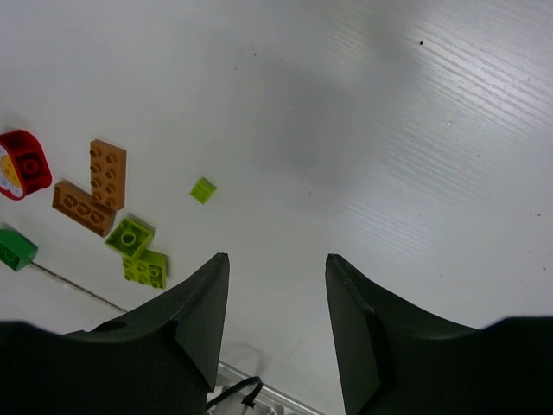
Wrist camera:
### Shifting my gaze from the red lego at (26,175) to the small green brick at (149,270) in this shot, do my eyes move left or right?
Right

### On the horizontal interval spanning the centers of the red lego at (26,175) and the small green brick at (149,270), which end, left or right, is the small green brick at (149,270) at?
Right

